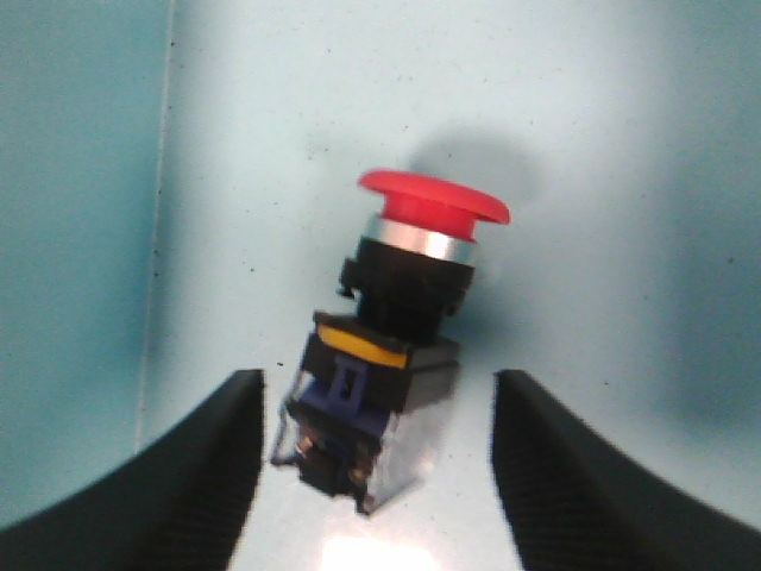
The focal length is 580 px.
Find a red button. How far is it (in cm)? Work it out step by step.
Position in the image: (429, 202)
Opposite edges: (361, 184), (503, 223)
Size in pixels = sqrt((503 - 361)**2 + (223 - 184)**2) = 147 px
Physical size ~ 4.0 cm
Depth = focal length * physical size / size in pixels = 580 * 4.0 / 147 = 15.8 cm
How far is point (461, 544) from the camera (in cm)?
17.8
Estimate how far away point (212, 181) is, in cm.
20.6
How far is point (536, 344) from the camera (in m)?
0.179
